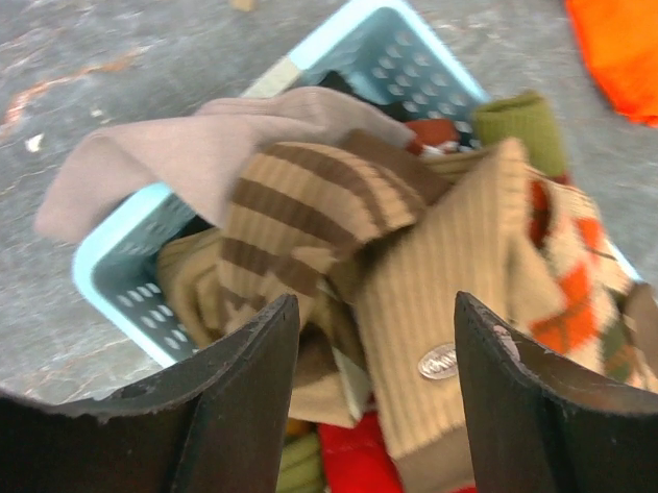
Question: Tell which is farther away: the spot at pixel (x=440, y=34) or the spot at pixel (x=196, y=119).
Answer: It would be the spot at pixel (x=440, y=34).

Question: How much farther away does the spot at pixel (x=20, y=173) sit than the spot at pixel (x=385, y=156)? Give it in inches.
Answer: That's about 2.9 inches.

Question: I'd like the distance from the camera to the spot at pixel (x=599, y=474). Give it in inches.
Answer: It's 2.0 inches away.

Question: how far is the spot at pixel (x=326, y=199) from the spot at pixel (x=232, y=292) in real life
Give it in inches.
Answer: Best guess: 2.4 inches.

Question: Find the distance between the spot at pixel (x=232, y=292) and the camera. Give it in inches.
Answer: About 8.0 inches from the camera.

